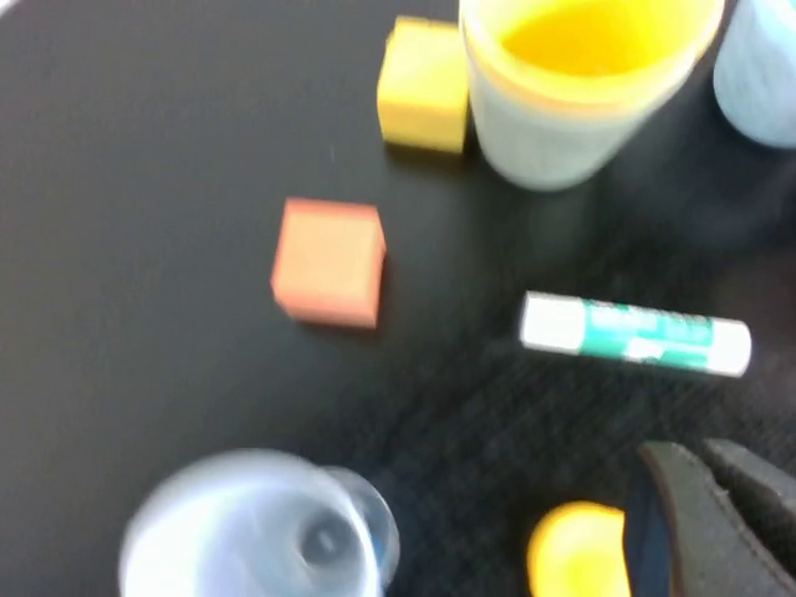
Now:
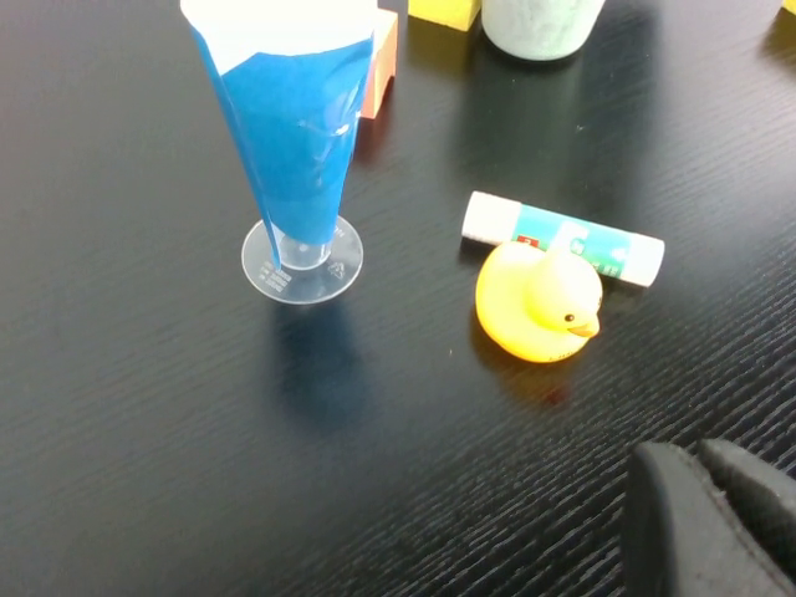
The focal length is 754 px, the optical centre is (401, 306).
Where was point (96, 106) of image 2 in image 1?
[46, 338]
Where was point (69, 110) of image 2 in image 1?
[17, 351]
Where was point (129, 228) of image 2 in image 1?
[129, 519]
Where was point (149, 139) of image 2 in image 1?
[119, 379]
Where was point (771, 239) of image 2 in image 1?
out of view
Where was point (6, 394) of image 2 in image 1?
out of view
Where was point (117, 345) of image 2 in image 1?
out of view
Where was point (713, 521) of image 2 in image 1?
on the gripper
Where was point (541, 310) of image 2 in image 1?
out of view
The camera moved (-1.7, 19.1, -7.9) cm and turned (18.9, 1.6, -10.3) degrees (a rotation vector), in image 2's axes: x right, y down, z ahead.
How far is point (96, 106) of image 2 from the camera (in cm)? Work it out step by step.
Match in image 1: (46, 338)
Lens distortion: small
Corrected for the turn = (46, 338) rotated by (-18.9, -1.6, 10.3) degrees = (-25, 528)
Parallax in y = 528 − 106 = 422 px
Pixels from centre = 528 − 306 = 222 px
Depth = (focal length × move down − pixels from centre × move ahead) / parallax = (754 × 19.1 − 222 × (-7.9)) / 422 = (14401.4 − (-1753.8)) / 422 = 16155.2 / 422 = 38.3 cm
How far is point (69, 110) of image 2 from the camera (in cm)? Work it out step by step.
Match in image 1: (17, 351)
Lens distortion: small
Corrected for the turn = (17, 351) rotated by (-18.9, -1.6, 10.3) degrees = (-61, 536)
Parallax in y = 536 − 110 = 426 px
Pixels from centre = 536 − 306 = 230 px
Depth = (focal length × move down − pixels from centre × move ahead) / parallax = (754 × 19.1 − 230 × (-7.9)) / 426 = (14401.4 − (-1817)) / 426 = 16218.4 / 426 = 38.1 cm
